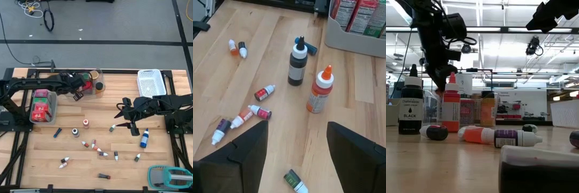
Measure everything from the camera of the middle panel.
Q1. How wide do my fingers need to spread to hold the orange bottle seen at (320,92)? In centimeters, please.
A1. 3.4 cm

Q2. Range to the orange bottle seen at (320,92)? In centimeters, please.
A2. 29.8 cm

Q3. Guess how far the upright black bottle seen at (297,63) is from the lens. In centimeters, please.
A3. 33.5 cm

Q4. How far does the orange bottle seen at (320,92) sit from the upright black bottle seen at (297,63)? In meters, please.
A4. 0.077 m

